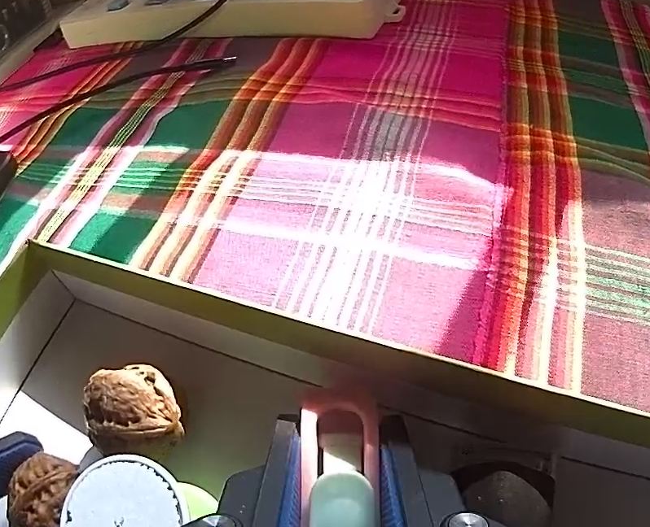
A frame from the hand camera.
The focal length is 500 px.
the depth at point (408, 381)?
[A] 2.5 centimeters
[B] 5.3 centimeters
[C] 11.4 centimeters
C

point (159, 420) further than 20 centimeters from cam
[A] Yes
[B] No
B

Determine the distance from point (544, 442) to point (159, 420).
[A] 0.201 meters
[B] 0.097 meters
B

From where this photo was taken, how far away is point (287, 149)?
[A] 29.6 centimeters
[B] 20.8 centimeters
B

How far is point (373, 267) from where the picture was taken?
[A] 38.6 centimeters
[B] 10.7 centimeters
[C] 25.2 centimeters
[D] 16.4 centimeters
D

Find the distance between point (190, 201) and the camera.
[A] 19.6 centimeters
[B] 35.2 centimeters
A

